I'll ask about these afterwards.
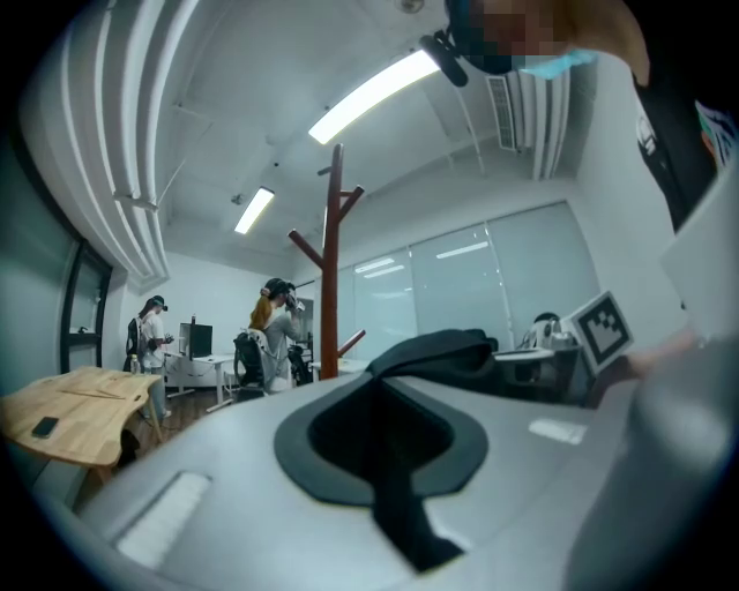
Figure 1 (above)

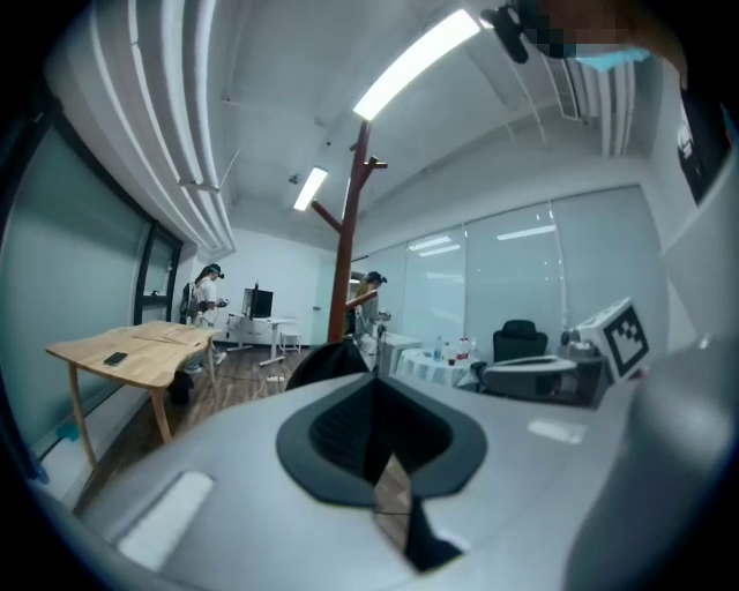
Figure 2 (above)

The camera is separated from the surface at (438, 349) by 163 cm.
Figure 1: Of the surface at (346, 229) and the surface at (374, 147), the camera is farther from the surface at (346, 229).
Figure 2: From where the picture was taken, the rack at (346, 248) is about 39 cm away.
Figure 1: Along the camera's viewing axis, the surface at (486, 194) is 202 cm out.
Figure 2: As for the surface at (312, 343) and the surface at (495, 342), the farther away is the surface at (312, 343).
